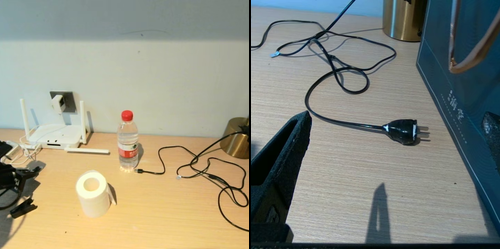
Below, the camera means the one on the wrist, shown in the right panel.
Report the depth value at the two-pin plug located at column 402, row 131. Approx. 288 mm.
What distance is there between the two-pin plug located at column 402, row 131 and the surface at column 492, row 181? Approx. 116 mm.
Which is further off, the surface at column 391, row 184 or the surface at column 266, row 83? The surface at column 266, row 83.
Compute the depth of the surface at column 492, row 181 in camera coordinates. Approx. 228 mm.
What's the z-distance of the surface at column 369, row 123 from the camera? Approx. 321 mm.
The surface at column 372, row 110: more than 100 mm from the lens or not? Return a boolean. True
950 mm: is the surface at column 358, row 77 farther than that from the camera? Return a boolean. False
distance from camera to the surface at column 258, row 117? Approx. 318 mm.
